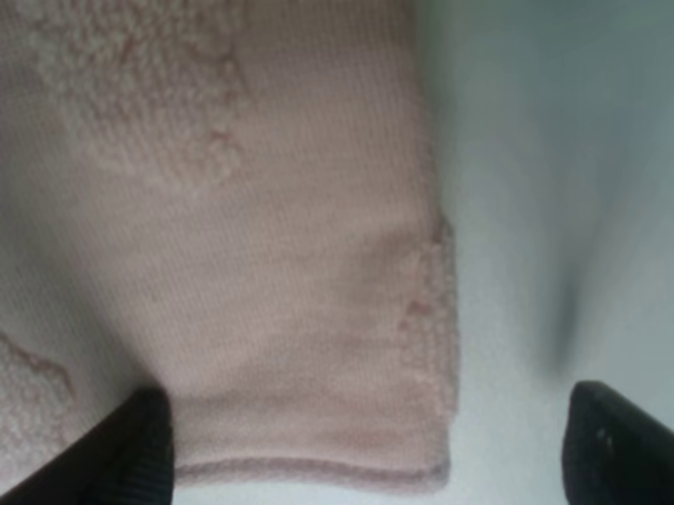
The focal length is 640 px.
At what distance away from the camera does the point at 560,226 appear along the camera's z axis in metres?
0.11

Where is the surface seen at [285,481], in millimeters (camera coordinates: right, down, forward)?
(-12, 48, 136)

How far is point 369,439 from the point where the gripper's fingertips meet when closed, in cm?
1.0

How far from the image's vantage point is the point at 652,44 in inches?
3.91

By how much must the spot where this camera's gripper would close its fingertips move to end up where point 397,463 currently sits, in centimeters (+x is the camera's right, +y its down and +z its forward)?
(0.8, 1.3, 0.9)

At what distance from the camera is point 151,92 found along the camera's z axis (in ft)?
0.31

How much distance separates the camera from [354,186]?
105 millimetres

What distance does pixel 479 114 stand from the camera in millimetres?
102

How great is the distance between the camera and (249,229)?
0.11 meters

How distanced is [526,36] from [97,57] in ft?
0.21

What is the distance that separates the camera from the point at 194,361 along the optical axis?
0.388 ft

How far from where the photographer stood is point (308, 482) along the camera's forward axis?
13.6 centimetres

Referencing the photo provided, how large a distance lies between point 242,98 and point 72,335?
0.05m

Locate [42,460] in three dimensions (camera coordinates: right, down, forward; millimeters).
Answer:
(-58, 39, 124)

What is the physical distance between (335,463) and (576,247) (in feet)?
0.21

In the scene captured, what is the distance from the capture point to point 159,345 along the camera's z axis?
0.12 meters

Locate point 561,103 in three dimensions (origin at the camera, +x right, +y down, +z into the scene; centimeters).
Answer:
(3.5, -2.4, 10.2)

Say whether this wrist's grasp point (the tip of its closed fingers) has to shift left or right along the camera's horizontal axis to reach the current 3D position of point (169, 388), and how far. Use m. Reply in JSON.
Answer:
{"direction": "left", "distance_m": 0.036}

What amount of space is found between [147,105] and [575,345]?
90 millimetres

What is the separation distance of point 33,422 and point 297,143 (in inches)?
2.87
